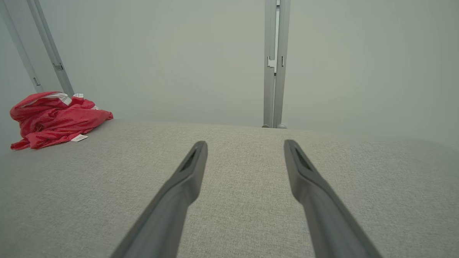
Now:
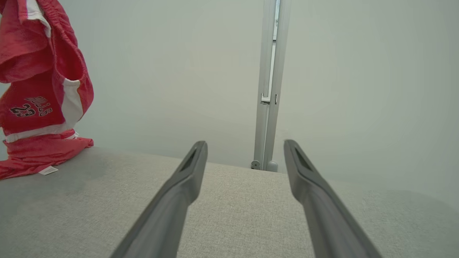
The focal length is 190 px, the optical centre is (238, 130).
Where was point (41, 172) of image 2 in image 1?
[73, 140]
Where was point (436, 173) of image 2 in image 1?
[443, 125]
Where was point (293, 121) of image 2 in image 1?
[300, 82]
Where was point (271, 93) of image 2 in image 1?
[277, 56]
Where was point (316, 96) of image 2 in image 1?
[322, 55]
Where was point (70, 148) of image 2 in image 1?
[94, 117]
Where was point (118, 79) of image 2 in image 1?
[126, 54]
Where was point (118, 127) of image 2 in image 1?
[131, 103]
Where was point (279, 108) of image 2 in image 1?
[286, 70]
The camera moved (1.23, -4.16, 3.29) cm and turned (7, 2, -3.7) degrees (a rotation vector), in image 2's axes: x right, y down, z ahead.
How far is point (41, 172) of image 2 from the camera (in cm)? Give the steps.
Match in image 1: (73, 140)
Lens distortion: too large to triangulate
Depth: about 39.4 cm
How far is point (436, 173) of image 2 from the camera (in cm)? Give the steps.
Match in image 1: (443, 125)
Lens distortion: too large to triangulate
Depth: about 61.9 cm
